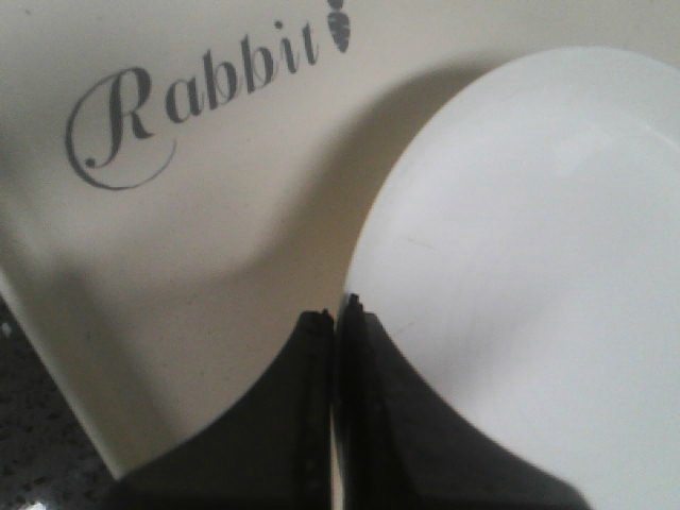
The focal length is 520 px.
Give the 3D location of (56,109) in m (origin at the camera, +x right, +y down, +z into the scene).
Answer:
(-0.078, -0.033, 0.145)

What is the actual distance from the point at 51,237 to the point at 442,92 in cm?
13.3

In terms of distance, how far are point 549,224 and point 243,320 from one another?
0.349 ft

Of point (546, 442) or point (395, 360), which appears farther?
point (546, 442)

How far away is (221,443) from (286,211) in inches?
3.92

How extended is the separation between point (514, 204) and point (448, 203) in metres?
0.025

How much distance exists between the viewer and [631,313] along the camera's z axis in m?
0.191

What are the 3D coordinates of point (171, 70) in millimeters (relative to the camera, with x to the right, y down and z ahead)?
(-51, -48, 156)

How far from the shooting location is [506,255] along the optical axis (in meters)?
0.172

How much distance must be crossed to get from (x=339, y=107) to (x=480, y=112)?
0.045 metres

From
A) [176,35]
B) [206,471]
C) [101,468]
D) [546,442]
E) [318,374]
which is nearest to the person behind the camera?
[206,471]

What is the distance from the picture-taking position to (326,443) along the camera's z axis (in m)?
0.077

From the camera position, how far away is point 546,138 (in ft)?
0.567

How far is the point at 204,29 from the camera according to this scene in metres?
0.161

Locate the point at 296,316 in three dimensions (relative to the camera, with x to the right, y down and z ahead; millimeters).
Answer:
(-13, 26, 158)

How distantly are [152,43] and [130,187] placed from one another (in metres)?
0.044

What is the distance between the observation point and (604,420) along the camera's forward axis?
187 millimetres

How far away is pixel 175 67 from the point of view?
0.157 metres

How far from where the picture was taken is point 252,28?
0.545 ft

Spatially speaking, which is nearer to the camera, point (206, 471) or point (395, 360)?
point (206, 471)

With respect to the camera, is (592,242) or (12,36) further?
(592,242)

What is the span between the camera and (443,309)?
0.542 ft

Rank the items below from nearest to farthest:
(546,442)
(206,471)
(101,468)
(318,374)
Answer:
(206,471), (318,374), (101,468), (546,442)
